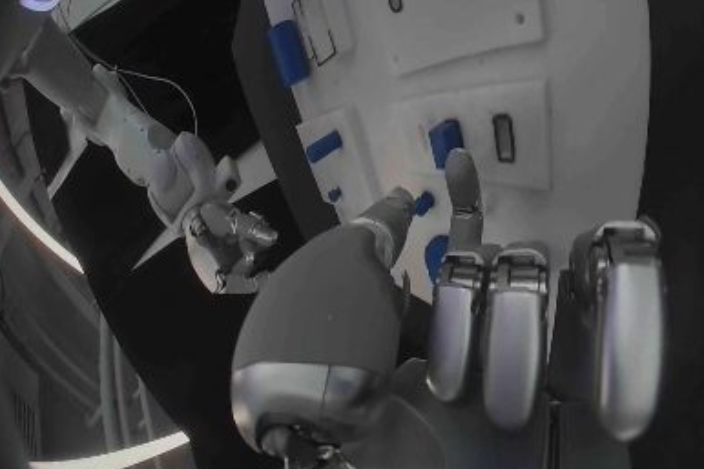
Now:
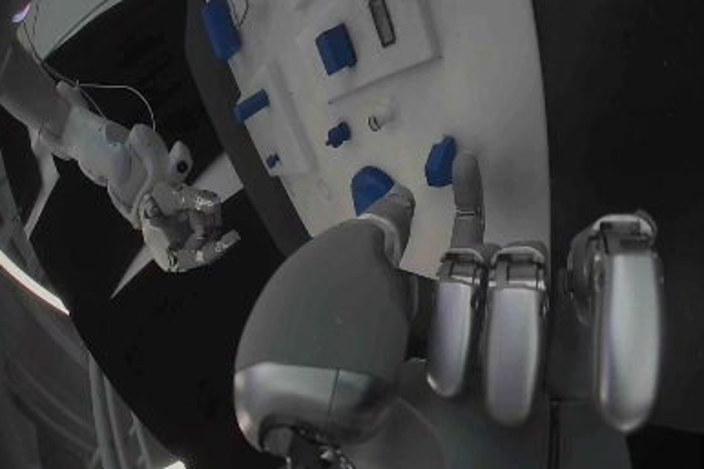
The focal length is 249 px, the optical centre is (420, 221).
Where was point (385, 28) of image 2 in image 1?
[505, 146]
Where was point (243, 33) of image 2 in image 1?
[316, 68]
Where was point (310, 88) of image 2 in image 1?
[396, 150]
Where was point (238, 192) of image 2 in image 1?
[270, 183]
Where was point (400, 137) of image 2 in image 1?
[491, 229]
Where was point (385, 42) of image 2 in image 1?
[502, 158]
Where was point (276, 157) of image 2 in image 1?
[338, 192]
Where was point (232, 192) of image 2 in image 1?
[263, 182]
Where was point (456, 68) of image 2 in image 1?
[563, 200]
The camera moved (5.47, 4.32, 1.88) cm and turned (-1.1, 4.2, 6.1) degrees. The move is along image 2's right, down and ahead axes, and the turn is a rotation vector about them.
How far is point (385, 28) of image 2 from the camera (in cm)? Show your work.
In image 1: (505, 146)
Lens distortion: too large to triangulate
Depth ≈ 12.0 cm
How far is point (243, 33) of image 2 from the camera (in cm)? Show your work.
In image 1: (316, 68)
Lens distortion: too large to triangulate
Depth ≈ 21.5 cm
